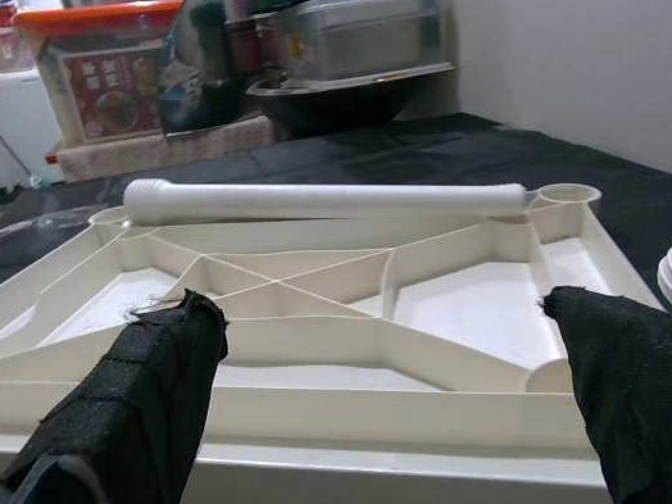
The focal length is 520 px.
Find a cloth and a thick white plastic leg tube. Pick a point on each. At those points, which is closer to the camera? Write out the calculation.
Cloth: at (667, 393), depth: about 7.0 cm
Thick white plastic leg tube: at (154, 200), depth: about 49.0 cm
Comparison: 7.0 < 49.0
Closer to the camera: cloth
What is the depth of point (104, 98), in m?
1.081
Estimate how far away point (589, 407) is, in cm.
8.7
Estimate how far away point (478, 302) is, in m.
0.346
